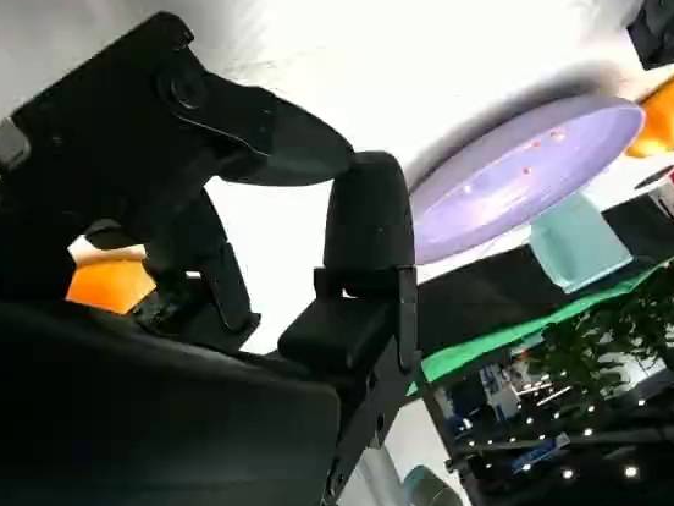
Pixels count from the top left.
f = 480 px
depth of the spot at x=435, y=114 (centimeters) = 24.1
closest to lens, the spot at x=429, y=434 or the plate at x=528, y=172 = plate at x=528, y=172
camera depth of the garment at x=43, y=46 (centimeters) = Can't see any garment
